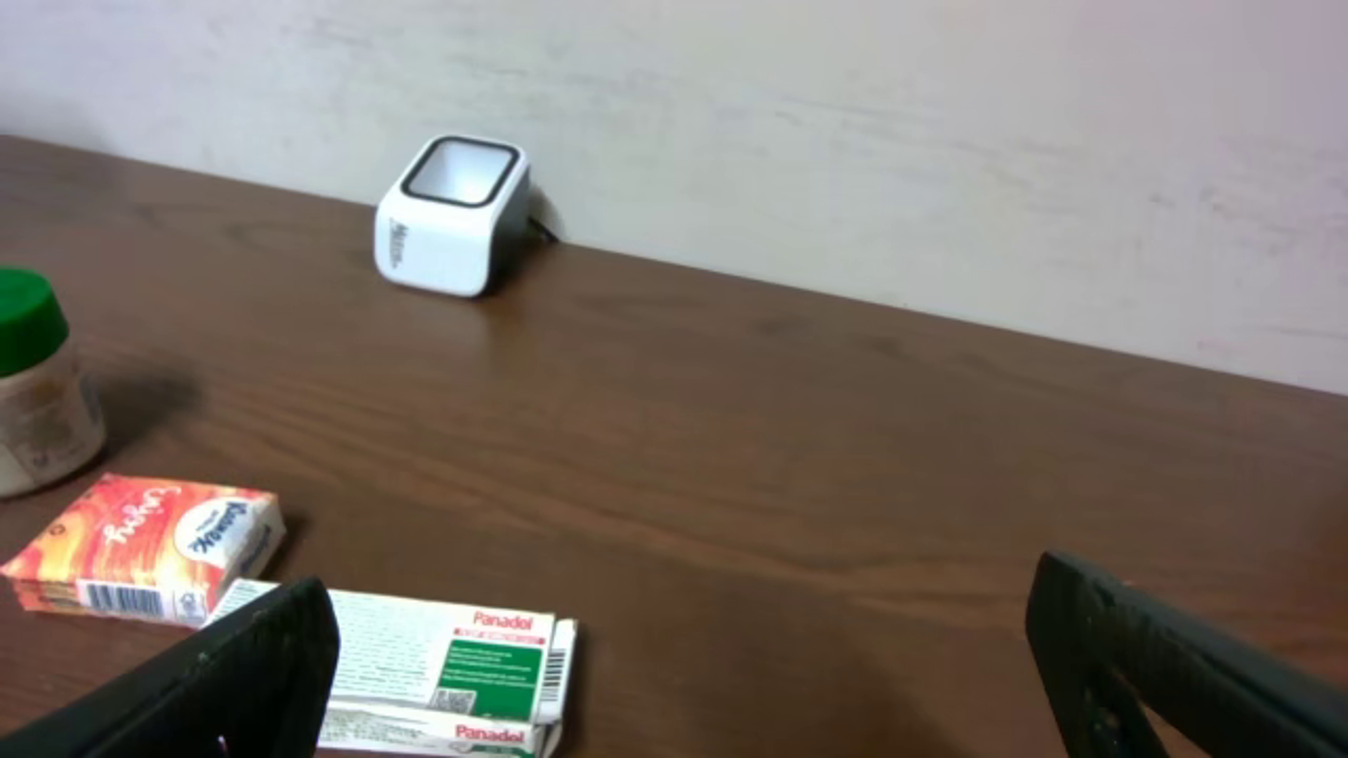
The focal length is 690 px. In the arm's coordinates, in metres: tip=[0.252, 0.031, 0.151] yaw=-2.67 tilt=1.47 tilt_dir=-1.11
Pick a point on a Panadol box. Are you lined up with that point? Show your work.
Panadol box: pixel (430, 653)
Spot straight below the gripper: below the image
Gap right in the image ≈ -0.068 m
Gap up in the image ≈ 0.092 m
Image right, in the arm's axes = (cos(yaw), sin(yaw)) = (cos(-2.67), sin(-2.67)) = (-0.891, -0.454)
Image up, in the arm's axes = (-sin(yaw), cos(yaw)) = (0.454, -0.891)
Move = gap right × image right + gap up × image up = -0.068 × (-0.891, -0.454) + 0.092 × (0.454, -0.891) = (0.102, -0.051) m
Goal = tip + move = (0.252, 0.031) + (0.102, -0.051) = (0.354, -0.020) m
Distance to move = √(0.102² + (-0.051)²) = 0.114 m
Lined up (within 0.02 m)? 0.114 ≥ 0.02, so no
